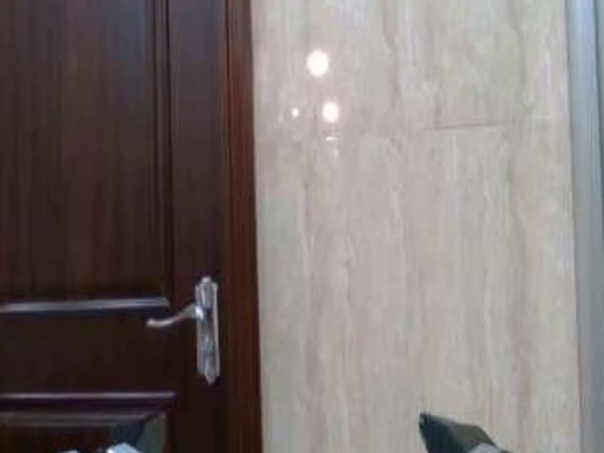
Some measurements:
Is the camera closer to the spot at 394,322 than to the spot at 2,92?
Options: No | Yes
Yes
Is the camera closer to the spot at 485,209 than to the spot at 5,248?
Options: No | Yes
Yes
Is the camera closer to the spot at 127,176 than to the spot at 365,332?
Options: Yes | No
No
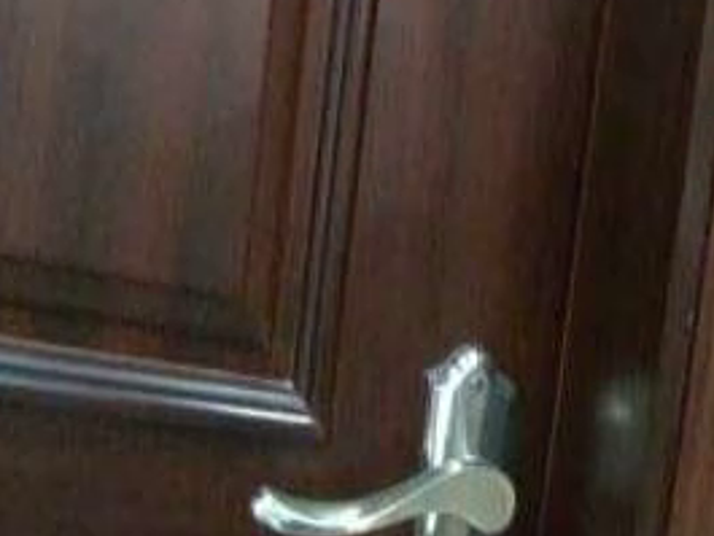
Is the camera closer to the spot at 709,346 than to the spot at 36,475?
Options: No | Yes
Yes
